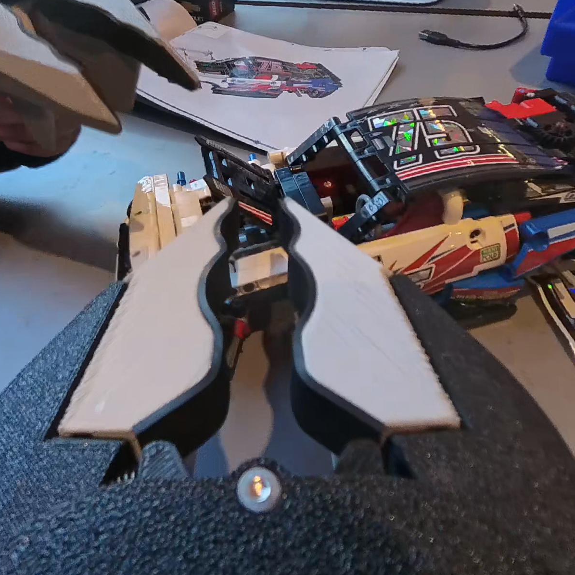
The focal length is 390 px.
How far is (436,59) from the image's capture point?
377mm

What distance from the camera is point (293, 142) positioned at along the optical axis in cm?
30.5

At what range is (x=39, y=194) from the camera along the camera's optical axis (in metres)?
0.289

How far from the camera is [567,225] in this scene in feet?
0.588

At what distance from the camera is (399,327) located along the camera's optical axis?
8.5 cm

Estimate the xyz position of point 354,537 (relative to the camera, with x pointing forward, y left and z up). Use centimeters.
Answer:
(5.2, -0.8, -2.9)

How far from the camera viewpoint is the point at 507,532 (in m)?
0.057

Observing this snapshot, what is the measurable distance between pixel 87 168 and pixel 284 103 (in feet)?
0.604

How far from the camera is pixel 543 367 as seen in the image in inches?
7.60

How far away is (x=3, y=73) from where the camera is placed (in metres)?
0.134

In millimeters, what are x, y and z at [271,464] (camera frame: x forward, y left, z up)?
(151, 7, -62)

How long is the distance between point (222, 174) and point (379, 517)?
0.147 meters

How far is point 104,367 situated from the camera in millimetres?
73

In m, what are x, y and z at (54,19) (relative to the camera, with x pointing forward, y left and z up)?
(0.173, 0.118, 0.137)

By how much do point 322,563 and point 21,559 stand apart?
0.035m
